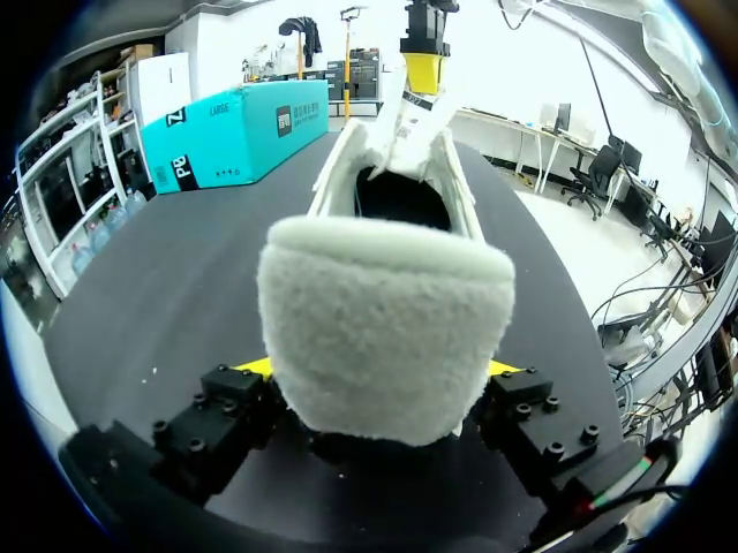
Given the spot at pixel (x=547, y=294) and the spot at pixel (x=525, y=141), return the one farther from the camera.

the spot at pixel (x=525, y=141)

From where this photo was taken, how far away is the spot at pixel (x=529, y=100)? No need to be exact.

2.0 m

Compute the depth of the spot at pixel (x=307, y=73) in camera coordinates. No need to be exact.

1.9 m

